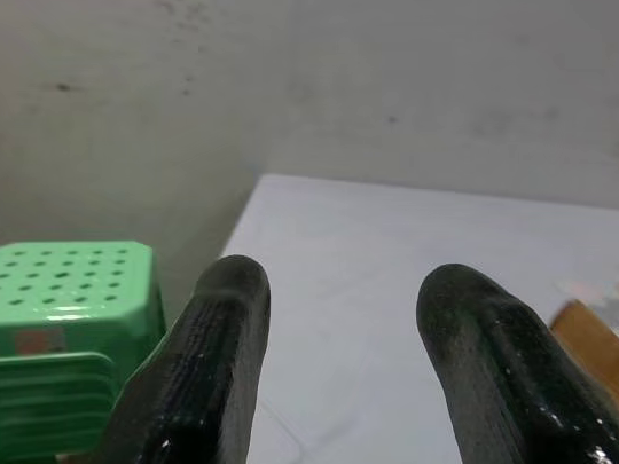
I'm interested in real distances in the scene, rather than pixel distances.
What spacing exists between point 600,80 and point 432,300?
0.945 metres

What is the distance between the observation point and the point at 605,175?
886 mm

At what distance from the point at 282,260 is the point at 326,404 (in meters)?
0.223

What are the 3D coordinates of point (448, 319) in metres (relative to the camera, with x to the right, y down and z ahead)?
(0.026, 0.016, 0.087)

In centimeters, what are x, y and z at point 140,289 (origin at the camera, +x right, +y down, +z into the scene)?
(-25.3, 8.6, 69.7)

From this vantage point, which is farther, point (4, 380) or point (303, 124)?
point (303, 124)

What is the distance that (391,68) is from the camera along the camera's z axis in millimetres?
838

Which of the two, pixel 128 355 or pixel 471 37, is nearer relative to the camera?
pixel 128 355

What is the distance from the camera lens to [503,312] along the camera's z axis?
0.073 metres

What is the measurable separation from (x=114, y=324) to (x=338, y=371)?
426 mm

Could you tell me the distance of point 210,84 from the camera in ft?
2.754

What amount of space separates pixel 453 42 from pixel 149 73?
0.544 meters

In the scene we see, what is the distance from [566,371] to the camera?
62mm

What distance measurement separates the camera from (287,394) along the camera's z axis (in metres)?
0.291

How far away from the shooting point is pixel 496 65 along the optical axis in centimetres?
83.9

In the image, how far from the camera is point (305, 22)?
0.818m

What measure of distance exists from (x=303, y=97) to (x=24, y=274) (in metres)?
0.542

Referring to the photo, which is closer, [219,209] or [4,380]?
[4,380]

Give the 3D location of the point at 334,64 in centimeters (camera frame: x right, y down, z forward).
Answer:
(4.5, -29.8, 83.6)

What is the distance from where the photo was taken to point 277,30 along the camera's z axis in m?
0.819
